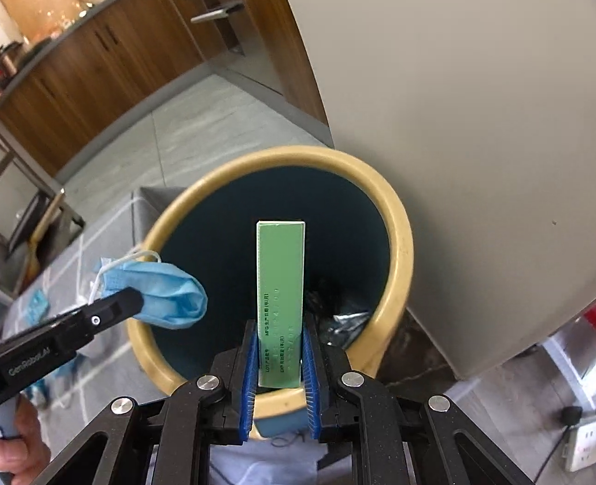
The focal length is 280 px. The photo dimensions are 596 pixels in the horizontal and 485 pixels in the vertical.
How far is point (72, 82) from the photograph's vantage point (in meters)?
1.01

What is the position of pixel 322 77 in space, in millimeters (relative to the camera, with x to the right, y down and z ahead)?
(26, -164, 249)

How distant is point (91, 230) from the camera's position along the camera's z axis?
402mm

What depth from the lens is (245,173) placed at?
0.992 ft

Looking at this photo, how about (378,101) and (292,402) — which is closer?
(292,402)

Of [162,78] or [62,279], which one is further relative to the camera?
[162,78]

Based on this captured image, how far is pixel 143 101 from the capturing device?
1335 millimetres

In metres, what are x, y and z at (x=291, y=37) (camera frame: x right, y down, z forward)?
(-0.006, -0.388, 0.438)

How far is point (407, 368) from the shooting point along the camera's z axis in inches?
14.14

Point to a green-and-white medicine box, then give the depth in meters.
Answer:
(280,302), 0.107 meters

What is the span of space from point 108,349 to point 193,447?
0.28 metres

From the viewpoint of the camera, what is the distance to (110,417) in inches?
2.09

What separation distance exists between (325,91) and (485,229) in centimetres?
20.2

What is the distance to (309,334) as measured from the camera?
0.11 m

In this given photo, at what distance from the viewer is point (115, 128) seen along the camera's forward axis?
4.398 ft

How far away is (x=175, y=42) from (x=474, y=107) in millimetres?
1689

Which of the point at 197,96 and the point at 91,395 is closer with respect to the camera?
the point at 91,395

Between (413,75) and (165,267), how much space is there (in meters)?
0.21
